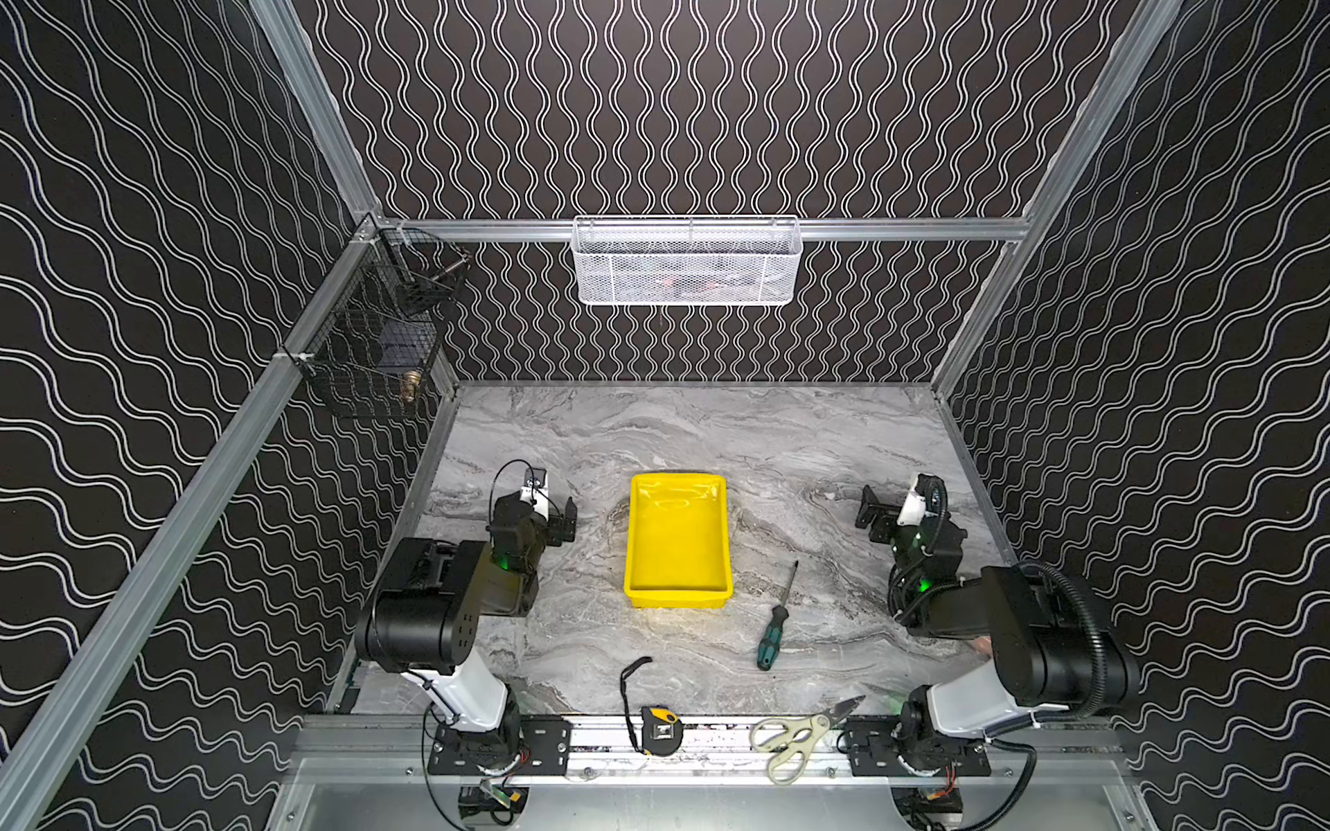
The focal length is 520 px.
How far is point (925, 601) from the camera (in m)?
0.693
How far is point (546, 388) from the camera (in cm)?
122.2
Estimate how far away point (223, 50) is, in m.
0.635
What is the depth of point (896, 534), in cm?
82.4
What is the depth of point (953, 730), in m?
0.624
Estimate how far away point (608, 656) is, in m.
0.846
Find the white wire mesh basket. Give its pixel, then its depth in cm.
(681, 250), 60.6 cm
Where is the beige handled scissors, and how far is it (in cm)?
(788, 742), 76.0 cm
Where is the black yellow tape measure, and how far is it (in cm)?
(662, 728), 74.7 cm
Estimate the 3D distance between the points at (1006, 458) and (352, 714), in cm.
125.2
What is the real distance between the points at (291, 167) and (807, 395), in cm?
103.4
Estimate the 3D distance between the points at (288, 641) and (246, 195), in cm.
61.0
